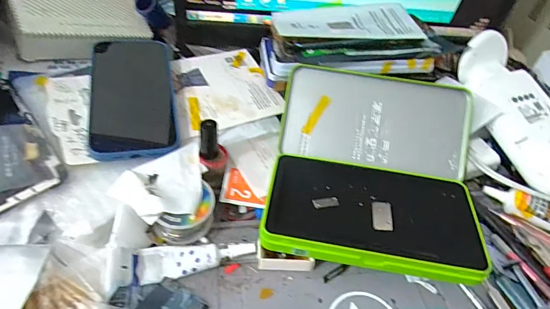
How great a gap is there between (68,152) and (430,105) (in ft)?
1.18

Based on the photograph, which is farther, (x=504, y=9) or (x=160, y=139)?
(x=504, y=9)

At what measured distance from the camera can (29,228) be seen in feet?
0.92

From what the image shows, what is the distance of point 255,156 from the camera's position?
37.4cm

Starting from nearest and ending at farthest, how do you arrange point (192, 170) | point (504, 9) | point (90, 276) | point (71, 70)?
point (90, 276) → point (192, 170) → point (71, 70) → point (504, 9)

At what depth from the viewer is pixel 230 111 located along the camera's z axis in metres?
0.39

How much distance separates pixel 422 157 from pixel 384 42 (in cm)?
14.3

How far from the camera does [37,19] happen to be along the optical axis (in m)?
0.38

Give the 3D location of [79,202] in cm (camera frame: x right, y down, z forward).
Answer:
(-15.8, 3.9, 28.9)

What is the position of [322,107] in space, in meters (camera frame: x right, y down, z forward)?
(0.050, -0.050, 0.381)

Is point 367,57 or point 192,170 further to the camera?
point 367,57

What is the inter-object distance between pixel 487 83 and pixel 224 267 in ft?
1.16

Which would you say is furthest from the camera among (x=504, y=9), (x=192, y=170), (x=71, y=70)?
(x=504, y=9)

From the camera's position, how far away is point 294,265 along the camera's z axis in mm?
307

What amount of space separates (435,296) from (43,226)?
329 millimetres

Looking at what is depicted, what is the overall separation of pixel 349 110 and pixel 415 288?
0.604 ft

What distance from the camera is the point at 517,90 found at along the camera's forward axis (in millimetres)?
409

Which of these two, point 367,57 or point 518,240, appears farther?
point 367,57

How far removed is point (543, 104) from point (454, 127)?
121 millimetres

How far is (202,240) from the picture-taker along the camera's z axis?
12.67 inches

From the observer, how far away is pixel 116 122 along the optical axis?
1.132 ft

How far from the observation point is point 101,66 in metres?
0.38

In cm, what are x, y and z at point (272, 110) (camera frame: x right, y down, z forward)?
(-0.2, -5.0, 40.8)
